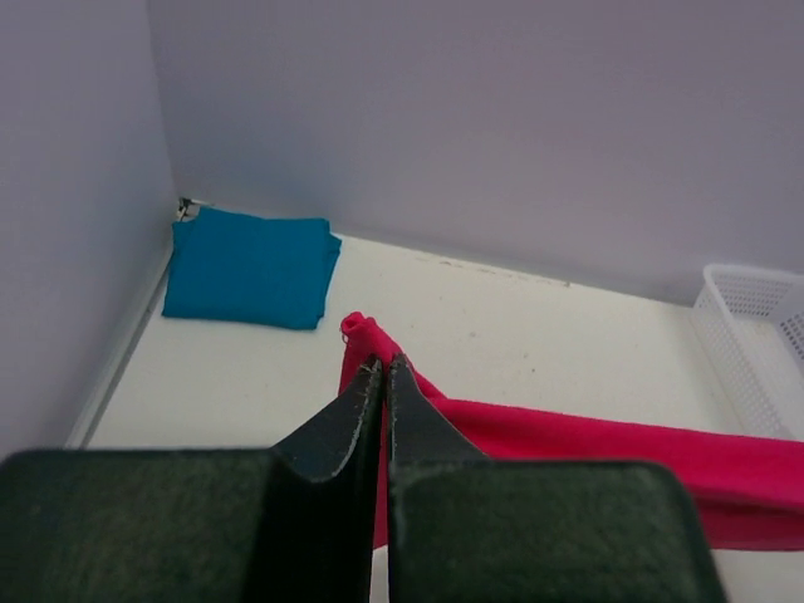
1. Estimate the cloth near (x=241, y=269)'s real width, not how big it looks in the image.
23.5 cm.
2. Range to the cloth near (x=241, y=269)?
72.7 cm.
